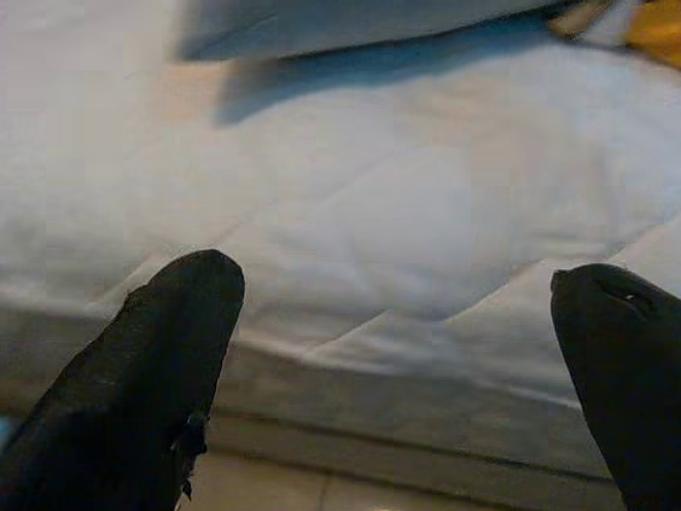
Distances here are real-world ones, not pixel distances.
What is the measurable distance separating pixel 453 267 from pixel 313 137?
0.454 feet

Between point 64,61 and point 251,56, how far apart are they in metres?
0.250

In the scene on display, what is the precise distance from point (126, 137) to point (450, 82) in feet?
0.846

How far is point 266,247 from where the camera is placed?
32.8 centimetres

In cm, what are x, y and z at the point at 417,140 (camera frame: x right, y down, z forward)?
(5.2, -7.8, 33.3)

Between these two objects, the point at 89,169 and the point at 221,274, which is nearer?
the point at 221,274

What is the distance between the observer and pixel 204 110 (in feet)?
1.275

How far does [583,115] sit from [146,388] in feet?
1.071

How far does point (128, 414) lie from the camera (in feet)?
0.203

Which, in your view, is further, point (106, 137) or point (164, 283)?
point (106, 137)

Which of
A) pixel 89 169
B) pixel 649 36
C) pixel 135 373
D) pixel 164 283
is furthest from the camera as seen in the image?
pixel 89 169

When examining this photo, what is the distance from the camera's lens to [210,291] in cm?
8.7

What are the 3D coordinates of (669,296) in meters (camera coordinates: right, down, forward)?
(0.054, 0.007, 0.078)

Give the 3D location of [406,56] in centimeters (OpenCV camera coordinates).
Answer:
(5.1, -15.4, 37.4)

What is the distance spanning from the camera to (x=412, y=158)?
0.326m

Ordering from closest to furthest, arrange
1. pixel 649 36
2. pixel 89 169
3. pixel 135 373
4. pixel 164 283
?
pixel 135 373 < pixel 164 283 < pixel 649 36 < pixel 89 169

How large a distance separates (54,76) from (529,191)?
1.435 ft

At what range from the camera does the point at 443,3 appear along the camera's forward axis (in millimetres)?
315

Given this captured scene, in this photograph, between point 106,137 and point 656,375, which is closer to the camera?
point 656,375

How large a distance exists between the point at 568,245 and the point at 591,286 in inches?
8.60

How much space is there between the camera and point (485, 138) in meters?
0.321

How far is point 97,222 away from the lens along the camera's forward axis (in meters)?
0.368

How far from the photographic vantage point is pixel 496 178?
1.009ft
